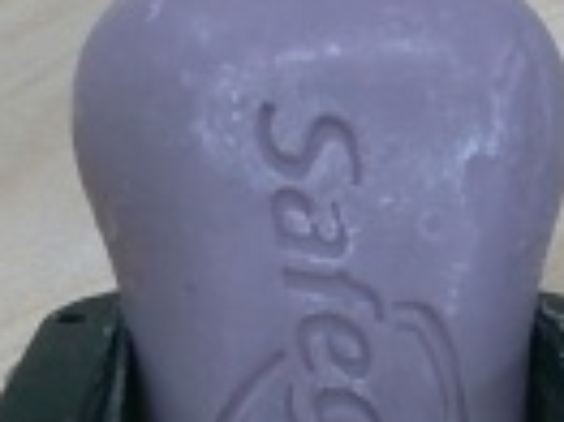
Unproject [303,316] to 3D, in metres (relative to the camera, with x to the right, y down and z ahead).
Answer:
(0.002, 0.008, 0.070)

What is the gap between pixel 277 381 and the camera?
7.0 centimetres

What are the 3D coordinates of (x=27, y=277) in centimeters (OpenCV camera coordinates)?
(-5.1, 1.4, 18.5)

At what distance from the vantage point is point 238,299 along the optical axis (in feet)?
0.232

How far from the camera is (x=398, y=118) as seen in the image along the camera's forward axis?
70 mm

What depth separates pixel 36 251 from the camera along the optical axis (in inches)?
7.36

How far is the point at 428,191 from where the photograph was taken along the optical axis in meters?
0.070

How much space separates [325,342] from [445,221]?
0.013 m

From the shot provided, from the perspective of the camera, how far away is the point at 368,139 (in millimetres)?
70

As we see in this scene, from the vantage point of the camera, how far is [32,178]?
0.192 m

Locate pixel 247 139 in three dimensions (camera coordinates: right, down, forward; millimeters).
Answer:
(-3, -5, 69)

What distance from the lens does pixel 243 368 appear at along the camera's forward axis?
71mm

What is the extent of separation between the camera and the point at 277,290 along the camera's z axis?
0.070 metres
